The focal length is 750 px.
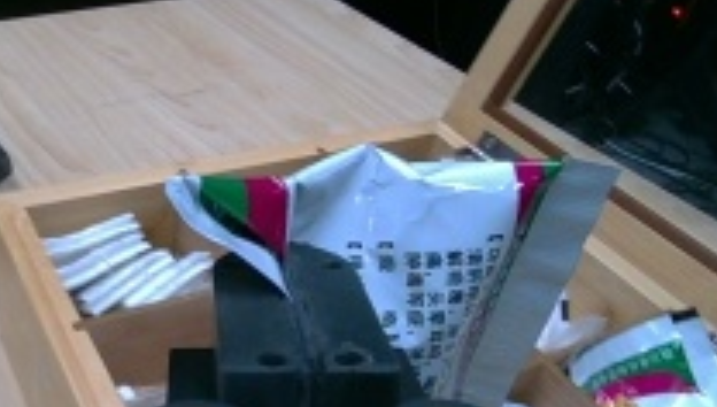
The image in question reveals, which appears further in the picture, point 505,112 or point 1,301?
point 505,112

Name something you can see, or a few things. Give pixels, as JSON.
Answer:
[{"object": "foil packet", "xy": [401, 253]}]

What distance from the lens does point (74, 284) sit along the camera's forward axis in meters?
0.257

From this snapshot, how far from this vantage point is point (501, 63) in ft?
1.253

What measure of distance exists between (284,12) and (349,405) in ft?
2.084

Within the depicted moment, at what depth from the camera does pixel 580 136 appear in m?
0.368

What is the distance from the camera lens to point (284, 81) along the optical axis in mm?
566

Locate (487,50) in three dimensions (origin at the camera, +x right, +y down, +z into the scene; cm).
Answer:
(6.0, -7.4, 39.0)

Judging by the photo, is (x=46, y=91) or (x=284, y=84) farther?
(x=284, y=84)

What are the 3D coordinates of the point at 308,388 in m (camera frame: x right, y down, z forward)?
(-0.005, 0.019, 0.076)

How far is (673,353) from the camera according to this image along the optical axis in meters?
0.293

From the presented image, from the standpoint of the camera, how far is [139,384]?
25.2cm

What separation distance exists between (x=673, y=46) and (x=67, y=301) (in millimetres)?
275

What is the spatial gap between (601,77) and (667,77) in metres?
0.026

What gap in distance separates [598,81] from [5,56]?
0.389 m

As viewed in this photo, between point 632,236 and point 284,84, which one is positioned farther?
point 284,84

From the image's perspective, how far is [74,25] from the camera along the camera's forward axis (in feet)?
1.867

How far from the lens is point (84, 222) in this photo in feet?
0.925
